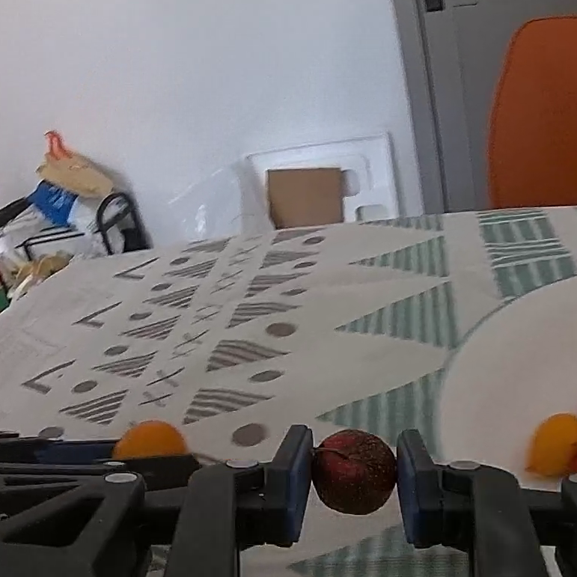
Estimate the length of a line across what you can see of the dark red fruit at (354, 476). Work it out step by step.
Actual size ≈ 2.0 cm
Endpoints: (354, 429), (354, 514)
Size in the image = 514 − 429 = 85 px
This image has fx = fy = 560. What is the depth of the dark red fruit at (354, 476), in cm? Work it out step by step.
Distance from the camera = focal length × actual size ÷ size in the image = 560 × 2.0 ÷ 85 = 13.2 cm
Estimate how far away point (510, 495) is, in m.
0.09
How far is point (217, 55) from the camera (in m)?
1.56
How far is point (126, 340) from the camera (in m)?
0.38
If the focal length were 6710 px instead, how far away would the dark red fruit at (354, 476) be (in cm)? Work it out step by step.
Distance from the camera = focal length × actual size ÷ size in the image = 6710 × 2.0 ÷ 85 = 157.9 cm
